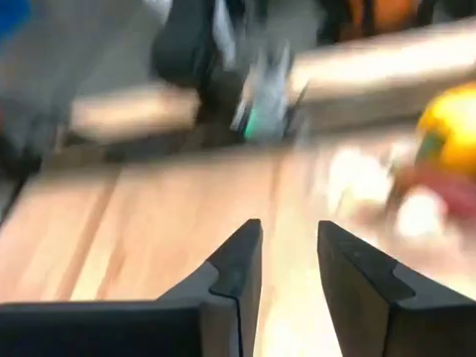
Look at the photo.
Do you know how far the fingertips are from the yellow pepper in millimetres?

252 millimeters

